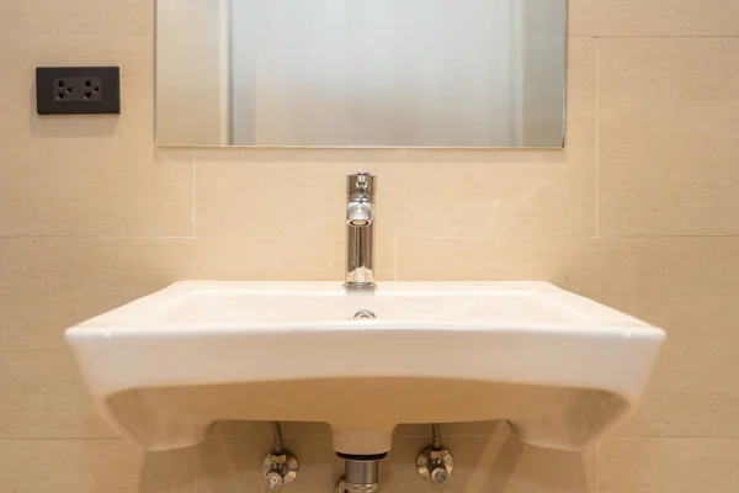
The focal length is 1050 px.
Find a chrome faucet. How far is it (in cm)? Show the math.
Position in the image: (360, 231)
Edge pixels: (360, 289), (361, 171)
Size in the image = sqrt((361 - 360)**2 + (289 - 171)**2) = 118 px
Physical size ~ 15.6 cm
Distance = focal length * physical size / size in the image = 1050 * 15.6 / 118 = 138.8 cm
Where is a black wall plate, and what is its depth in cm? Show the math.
Position in the image: (78, 90)
Edge pixels: (36, 90), (120, 90)
Size in the image = 120 - 36 = 84 px
Physical size ~ 11.7 cm
Distance = focal length * physical size / size in the image = 1050 * 11.7 / 84 = 146.2 cm
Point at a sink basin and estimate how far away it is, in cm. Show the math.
Position in the image: (366, 360)
Edge pixels: (75, 355), (652, 360)
Size in the image = sqrt((652 - 75)**2 + (360 - 355)**2) = 577 px
Physical size ~ 62.3 cm
Distance = focal length * physical size / size in the image = 1050 * 62.3 / 577 = 113.4 cm
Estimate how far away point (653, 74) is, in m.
1.480
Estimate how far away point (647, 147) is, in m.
1.483
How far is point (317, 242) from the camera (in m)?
1.480
